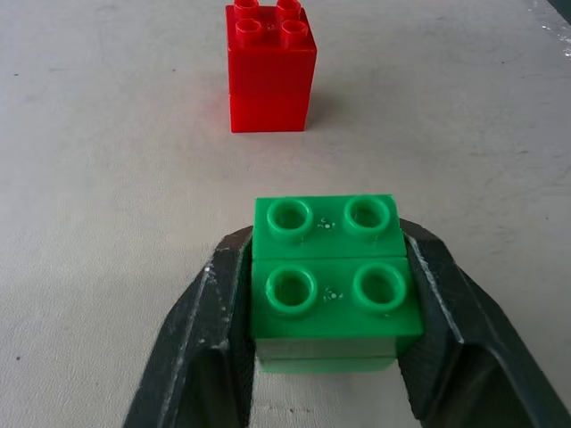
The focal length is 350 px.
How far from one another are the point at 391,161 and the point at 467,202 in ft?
0.112

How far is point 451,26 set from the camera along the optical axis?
211 mm

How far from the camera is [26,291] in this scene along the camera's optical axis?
108mm

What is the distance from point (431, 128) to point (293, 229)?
11.3 centimetres

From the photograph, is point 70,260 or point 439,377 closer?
point 439,377

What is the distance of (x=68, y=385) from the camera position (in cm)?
9.5

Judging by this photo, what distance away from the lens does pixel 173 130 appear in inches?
5.88

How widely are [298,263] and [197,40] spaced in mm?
156

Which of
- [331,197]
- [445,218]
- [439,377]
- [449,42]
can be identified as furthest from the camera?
[449,42]

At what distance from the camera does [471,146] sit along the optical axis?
6.15 inches

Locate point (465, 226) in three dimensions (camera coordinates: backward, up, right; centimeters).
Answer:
(-13.1, -0.4, 6.7)

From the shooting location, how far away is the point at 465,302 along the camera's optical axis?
6.2cm

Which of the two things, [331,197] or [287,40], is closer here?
[331,197]

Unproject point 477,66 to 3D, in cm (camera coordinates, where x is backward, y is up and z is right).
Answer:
(-19.1, 8.2, 10.5)

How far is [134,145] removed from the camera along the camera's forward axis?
0.469 ft

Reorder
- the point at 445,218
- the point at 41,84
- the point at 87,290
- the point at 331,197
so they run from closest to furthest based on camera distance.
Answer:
the point at 331,197 < the point at 87,290 < the point at 445,218 < the point at 41,84

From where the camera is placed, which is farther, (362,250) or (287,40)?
(287,40)

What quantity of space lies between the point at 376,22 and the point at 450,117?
0.082 m

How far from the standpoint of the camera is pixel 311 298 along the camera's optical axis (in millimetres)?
70

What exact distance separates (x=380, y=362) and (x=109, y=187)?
110mm

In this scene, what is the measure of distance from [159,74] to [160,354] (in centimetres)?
14.7

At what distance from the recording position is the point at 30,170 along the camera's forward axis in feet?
0.433

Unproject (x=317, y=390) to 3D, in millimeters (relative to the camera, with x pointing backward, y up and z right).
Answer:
(-88, -44, 8)
